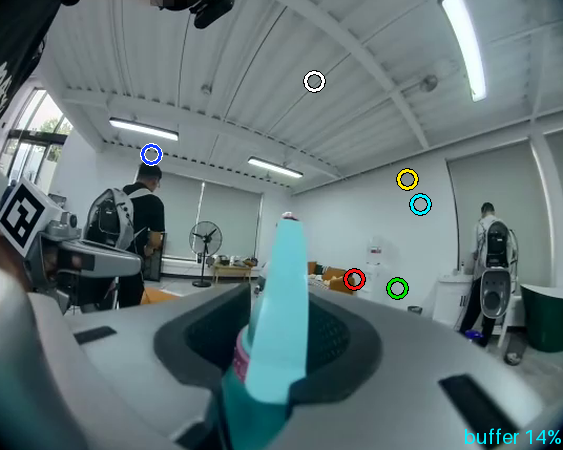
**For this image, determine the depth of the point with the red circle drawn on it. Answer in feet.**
It's about 9.9 feet away.

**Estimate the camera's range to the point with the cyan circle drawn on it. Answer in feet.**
Approximately 6.9 feet.

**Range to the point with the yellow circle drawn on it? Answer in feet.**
The point with the yellow circle drawn on it sits about 7.5 feet away.

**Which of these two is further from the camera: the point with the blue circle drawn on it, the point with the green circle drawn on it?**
Looks like the point with the blue circle drawn on it.

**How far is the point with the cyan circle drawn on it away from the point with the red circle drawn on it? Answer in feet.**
Just about 6.0 feet.

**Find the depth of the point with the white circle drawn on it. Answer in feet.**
4.3 feet or so.

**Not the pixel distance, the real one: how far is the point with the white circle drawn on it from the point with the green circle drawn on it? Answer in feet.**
Approximately 10.5 feet.

